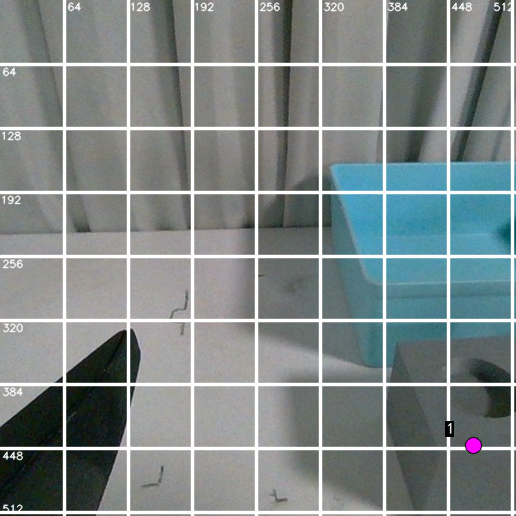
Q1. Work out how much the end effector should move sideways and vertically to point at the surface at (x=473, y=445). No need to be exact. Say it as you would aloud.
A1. right by one hundred one millimetres, down by one hundred seventy-one millimetres

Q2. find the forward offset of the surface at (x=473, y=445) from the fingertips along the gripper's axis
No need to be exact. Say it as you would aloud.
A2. ninety-eight millimetres

